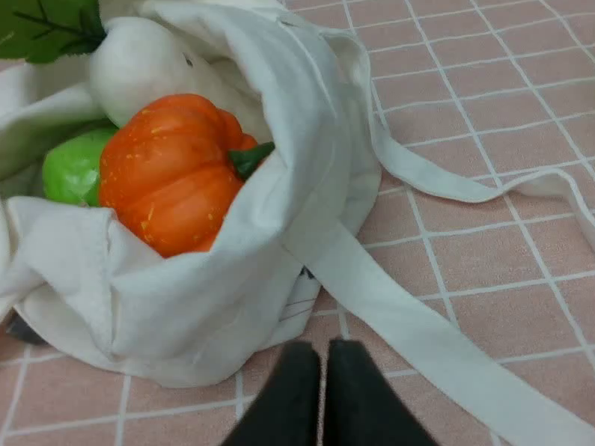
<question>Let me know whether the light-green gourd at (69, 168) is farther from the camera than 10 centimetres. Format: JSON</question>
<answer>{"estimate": true}</answer>
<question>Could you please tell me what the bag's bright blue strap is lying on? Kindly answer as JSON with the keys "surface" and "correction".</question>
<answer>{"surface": "a pinkish-brown surface with a grid of pale lines", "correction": "The strap is white, not bright blue."}</answer>
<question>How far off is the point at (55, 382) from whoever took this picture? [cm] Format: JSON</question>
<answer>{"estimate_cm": 29.5}</answer>
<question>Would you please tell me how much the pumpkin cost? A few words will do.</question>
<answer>Can't tell from the photo.</answer>
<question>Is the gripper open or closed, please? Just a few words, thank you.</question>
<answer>Closed, or very nearly so.</answer>
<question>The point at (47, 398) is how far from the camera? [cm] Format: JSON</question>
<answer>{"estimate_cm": 28.9}</answer>
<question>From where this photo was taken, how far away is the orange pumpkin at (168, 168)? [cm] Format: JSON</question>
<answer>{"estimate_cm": 25.4}</answer>
